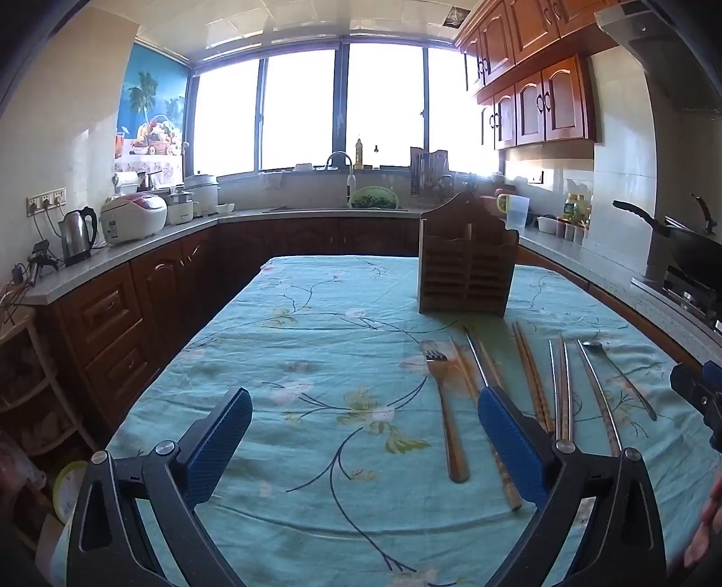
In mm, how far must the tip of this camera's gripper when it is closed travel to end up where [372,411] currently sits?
142

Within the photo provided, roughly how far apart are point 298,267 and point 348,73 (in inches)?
79.98

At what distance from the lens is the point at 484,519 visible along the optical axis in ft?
0.46

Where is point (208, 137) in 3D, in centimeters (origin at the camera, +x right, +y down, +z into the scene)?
(-140.2, -155.8, 193.2)

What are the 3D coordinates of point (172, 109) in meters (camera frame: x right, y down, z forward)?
(-1.647, -1.725, 1.544)

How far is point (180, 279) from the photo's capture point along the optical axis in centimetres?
120.0

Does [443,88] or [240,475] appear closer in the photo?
[240,475]

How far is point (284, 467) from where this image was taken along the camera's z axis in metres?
0.19

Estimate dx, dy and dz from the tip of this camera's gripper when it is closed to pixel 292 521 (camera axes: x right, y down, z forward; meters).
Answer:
(-0.047, 0.110, 0.016)

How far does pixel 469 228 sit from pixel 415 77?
2.13 metres

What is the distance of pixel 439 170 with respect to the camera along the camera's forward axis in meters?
1.80

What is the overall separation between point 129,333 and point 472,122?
8.511 feet

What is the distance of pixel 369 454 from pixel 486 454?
0.323 feet

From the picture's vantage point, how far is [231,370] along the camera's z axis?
1.002 ft

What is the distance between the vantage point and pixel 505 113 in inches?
54.77

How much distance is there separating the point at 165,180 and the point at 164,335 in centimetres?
157.3

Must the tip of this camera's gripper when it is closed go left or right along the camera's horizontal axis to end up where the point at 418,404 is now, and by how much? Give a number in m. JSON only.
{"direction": "right", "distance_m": 0.057}

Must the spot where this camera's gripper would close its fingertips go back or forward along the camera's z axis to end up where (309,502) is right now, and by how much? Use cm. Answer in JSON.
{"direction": "forward", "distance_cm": 3.3}

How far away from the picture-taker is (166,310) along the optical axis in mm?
1092

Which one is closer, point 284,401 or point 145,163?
point 284,401

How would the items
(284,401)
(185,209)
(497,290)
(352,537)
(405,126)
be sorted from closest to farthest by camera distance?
(352,537), (284,401), (497,290), (185,209), (405,126)

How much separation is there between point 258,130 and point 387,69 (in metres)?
1.18

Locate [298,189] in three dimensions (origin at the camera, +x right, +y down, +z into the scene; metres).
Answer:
(-0.498, -0.929, 2.033)

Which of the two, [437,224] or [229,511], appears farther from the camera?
[437,224]

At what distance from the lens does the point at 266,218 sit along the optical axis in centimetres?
149.1

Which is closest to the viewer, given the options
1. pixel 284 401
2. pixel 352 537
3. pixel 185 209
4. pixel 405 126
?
pixel 352 537

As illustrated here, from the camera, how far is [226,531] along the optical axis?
130mm
